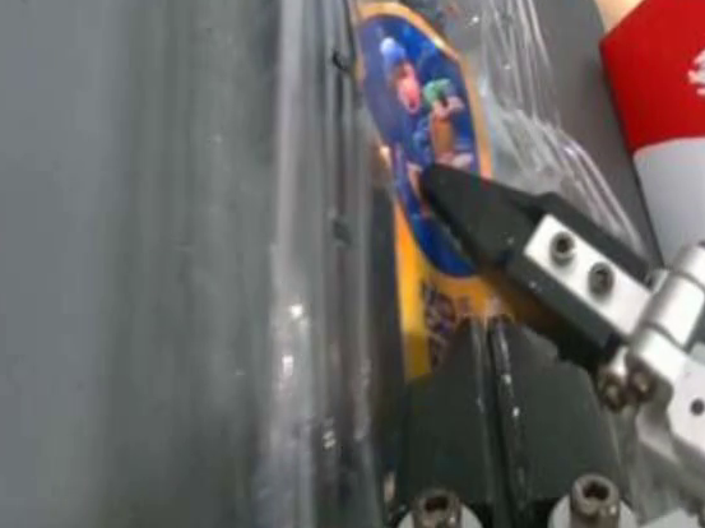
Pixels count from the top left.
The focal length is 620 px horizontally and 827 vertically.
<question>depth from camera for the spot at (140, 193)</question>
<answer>Close to 12.3 centimeters.</answer>
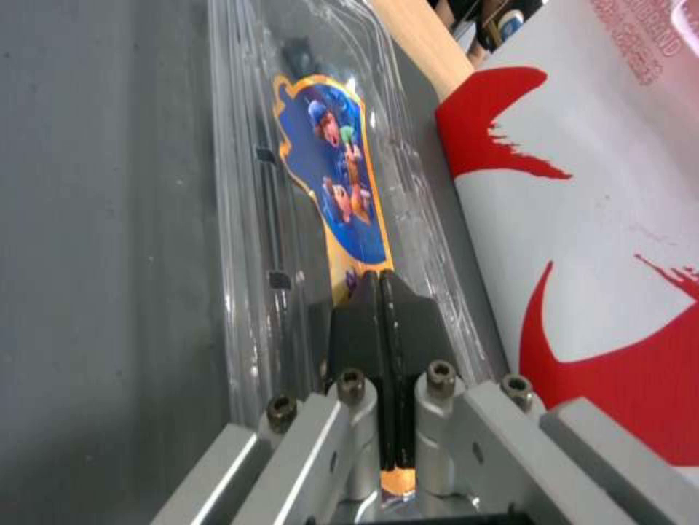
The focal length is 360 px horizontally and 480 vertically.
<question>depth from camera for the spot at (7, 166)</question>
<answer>Close to 8.4 centimeters.</answer>
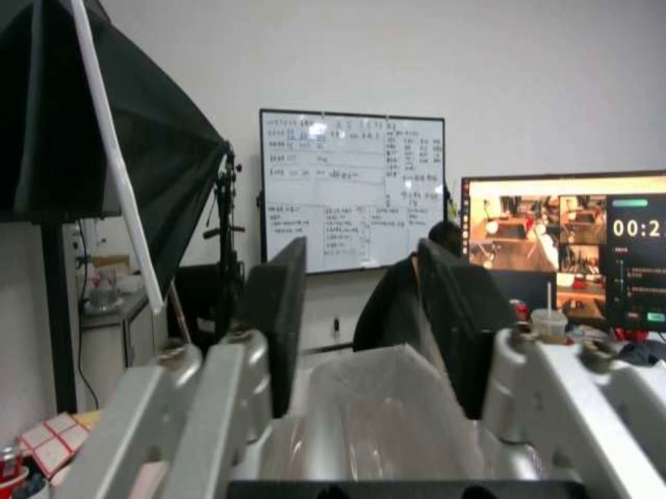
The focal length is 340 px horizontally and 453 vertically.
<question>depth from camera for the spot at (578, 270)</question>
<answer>Close to 104.3 centimeters.</answer>
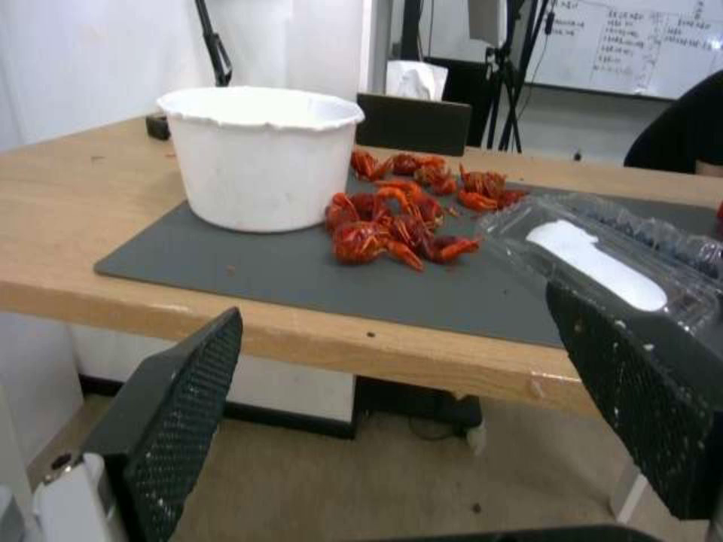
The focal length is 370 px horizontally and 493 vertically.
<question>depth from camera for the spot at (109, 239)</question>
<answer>Close to 39.6 centimeters.</answer>
